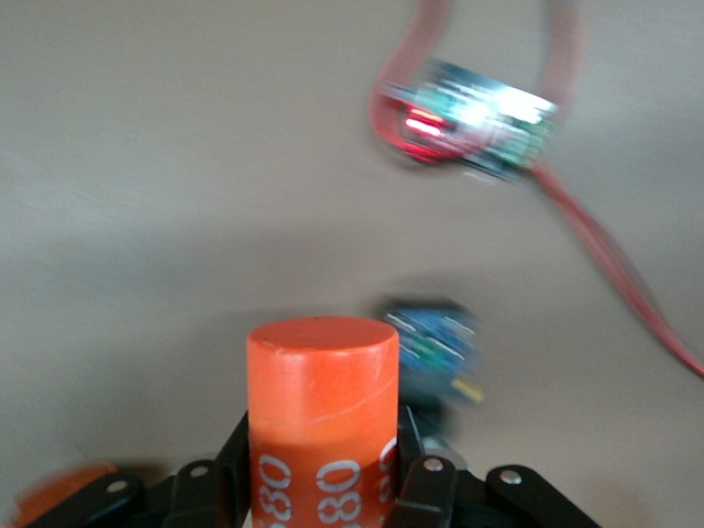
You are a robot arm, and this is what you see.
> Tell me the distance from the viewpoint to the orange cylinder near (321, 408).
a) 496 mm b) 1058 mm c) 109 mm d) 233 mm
c)
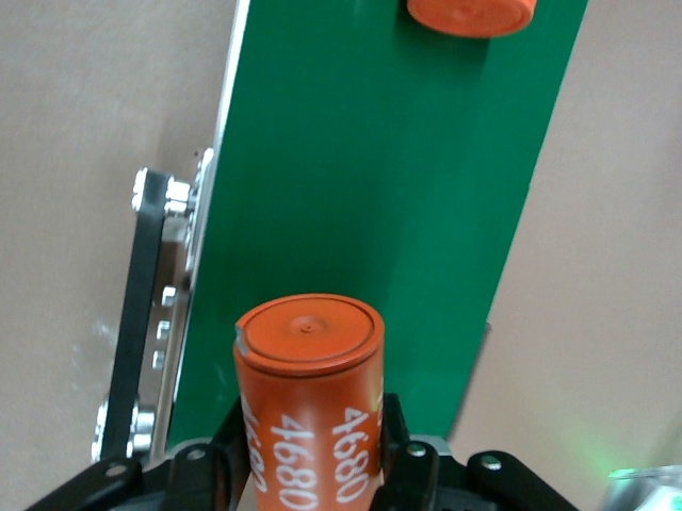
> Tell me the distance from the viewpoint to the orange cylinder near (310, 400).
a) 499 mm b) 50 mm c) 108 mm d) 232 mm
c)
